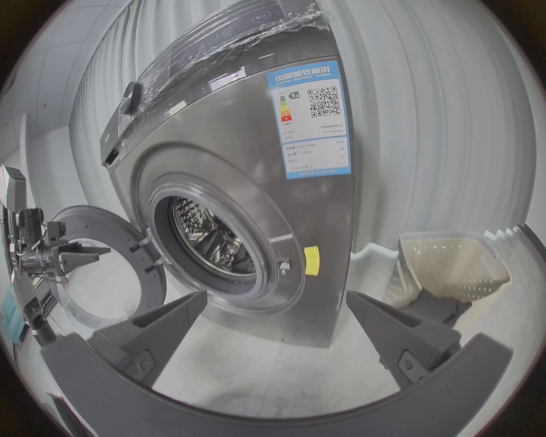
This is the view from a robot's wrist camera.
estimated 3D distance, point (363, 336) to point (178, 120) (centimetres) = 77
point (240, 319) z distance from camera (centimetres) = 43
Euclidean distance point (185, 110) to point (279, 166) (centimetres) = 14
